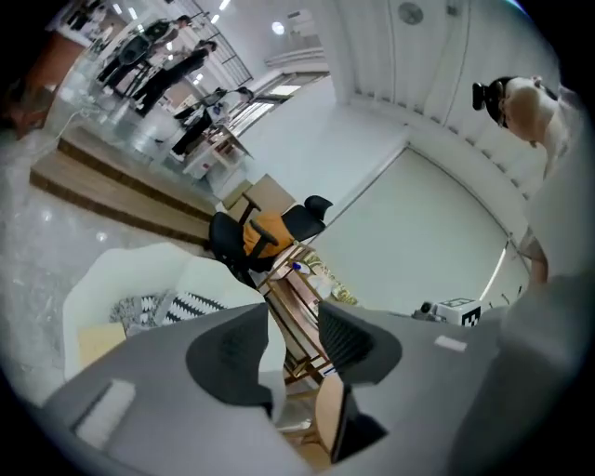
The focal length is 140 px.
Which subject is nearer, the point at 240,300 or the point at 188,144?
the point at 240,300

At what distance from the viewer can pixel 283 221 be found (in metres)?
1.24

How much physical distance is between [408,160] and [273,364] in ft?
7.39

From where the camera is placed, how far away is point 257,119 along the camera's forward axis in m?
2.92

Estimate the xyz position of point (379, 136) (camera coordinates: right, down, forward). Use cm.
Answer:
(100.6, -117.0, 129.9)

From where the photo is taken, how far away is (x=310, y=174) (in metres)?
1.50

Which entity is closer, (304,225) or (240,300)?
(240,300)

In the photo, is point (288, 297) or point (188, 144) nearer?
point (288, 297)

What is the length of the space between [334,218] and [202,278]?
4.276 ft

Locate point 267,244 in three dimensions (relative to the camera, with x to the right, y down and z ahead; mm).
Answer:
(-188, 68, 960)

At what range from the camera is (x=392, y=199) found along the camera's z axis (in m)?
1.29

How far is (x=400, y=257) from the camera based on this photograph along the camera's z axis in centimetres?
113.8

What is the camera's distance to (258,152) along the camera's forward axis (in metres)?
2.00

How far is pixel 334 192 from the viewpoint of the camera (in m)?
1.33

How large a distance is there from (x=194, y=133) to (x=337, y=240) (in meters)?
2.35

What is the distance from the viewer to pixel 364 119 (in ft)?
4.72

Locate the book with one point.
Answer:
[98, 342]

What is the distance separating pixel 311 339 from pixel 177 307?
735mm
